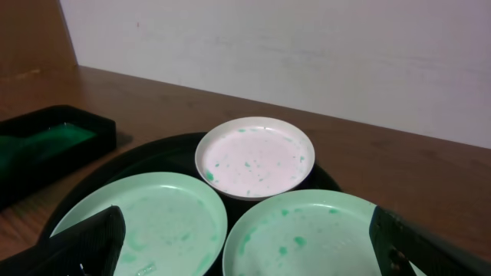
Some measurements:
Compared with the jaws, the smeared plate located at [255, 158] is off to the right.
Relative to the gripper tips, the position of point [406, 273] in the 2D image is lower.
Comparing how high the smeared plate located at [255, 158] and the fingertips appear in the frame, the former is higher.
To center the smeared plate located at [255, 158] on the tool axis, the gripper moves 17mm right and 127mm down.
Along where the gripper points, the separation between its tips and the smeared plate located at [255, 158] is 280mm.
